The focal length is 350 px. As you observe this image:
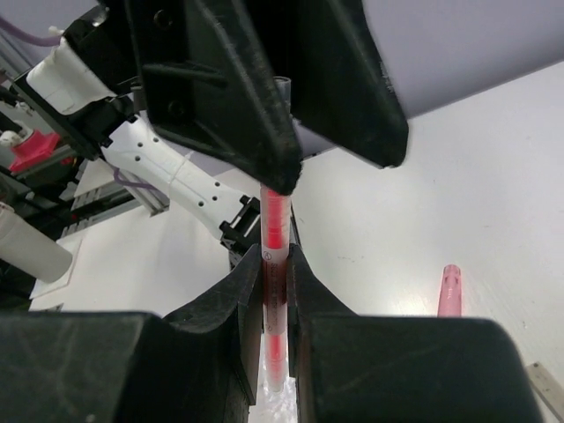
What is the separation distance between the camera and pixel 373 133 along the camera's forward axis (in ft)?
0.33

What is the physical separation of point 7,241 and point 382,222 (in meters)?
0.70

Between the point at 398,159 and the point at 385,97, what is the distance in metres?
0.02

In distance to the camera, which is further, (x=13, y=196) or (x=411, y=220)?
(x=13, y=196)

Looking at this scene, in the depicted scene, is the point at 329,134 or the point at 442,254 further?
the point at 442,254

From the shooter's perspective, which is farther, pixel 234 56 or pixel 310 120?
pixel 310 120

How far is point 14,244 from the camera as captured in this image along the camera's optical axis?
672 mm

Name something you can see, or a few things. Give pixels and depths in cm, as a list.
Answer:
- thin pink pen (275, 226): 11.6 cm

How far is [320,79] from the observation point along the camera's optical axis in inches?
4.68

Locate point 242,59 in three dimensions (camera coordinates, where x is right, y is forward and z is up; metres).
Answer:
(-0.011, 0.083, 0.036)

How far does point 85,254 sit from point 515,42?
100.9cm

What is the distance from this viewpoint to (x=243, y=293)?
93 mm

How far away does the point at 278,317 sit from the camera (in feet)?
0.47

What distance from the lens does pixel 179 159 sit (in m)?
0.46

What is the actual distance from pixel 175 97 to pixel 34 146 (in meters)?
1.35

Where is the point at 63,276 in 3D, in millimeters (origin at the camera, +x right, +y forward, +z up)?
(-497, 754, -148)

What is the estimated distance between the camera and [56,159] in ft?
3.87

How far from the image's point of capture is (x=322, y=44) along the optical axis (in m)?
0.11
